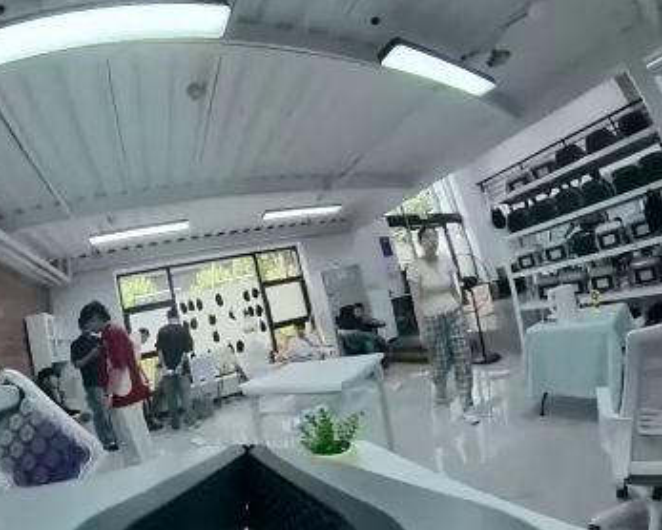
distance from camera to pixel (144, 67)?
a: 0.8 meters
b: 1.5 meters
b
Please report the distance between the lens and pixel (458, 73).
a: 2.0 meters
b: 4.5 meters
a
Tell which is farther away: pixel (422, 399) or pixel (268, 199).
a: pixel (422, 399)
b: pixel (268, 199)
b
